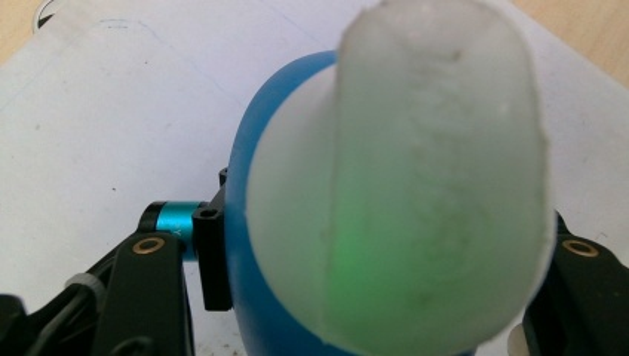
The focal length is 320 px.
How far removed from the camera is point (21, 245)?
0.703 feet

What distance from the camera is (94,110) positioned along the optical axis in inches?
9.00

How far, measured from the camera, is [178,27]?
0.784 ft

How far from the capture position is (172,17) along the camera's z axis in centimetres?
24.0

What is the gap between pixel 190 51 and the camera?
237 millimetres

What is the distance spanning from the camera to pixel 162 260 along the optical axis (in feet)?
0.236

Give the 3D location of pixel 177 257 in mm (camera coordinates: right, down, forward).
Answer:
(-31, 18, 73)

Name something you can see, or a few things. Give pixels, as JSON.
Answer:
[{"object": "frosted cap", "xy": [414, 178]}]

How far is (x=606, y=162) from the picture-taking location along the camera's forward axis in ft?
0.758

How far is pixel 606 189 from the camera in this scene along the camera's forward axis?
0.749 ft

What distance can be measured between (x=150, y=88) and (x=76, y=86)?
53 mm

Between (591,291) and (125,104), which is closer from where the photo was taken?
(591,291)

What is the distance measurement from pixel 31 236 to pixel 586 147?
394 millimetres

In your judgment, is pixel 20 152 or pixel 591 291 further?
pixel 20 152

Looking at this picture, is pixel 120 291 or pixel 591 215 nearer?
pixel 120 291

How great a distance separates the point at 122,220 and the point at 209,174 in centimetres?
6.6

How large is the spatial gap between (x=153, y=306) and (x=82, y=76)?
0.242 meters

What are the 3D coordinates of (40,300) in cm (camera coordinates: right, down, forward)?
(-18.0, 8.0, 21.0)
